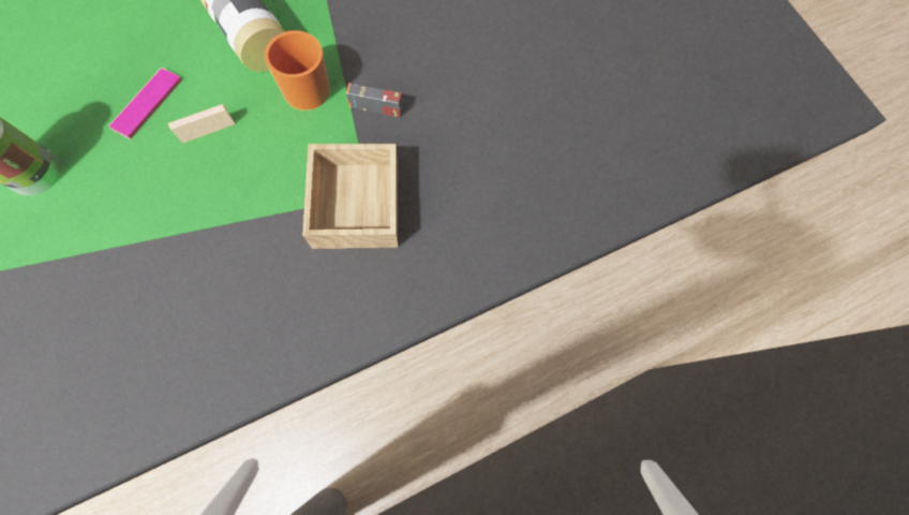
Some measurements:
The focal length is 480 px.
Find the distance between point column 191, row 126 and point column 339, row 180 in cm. Around 14.9 centimetres.
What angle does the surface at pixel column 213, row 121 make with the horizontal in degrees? Around 90 degrees.
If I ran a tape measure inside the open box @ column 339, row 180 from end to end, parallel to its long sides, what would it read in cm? Around 7.9 centimetres.
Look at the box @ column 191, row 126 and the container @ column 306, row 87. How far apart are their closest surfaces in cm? Around 5.5 centimetres.
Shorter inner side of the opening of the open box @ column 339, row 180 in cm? Around 7.0 centimetres.
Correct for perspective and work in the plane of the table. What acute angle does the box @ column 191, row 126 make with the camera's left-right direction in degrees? Around 26 degrees.
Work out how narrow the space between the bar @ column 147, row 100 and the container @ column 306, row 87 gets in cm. Around 10.4 centimetres.
